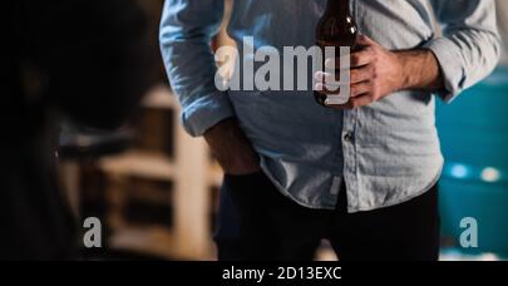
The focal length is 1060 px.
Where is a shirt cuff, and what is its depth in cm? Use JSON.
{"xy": [448, 67], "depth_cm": 171.0}
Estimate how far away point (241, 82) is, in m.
1.76
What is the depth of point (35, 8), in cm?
129.3
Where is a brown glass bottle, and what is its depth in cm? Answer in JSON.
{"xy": [336, 15], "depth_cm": 162.0}
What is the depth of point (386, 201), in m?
1.72
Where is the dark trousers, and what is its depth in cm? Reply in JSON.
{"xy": [306, 228], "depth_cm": 171.7}
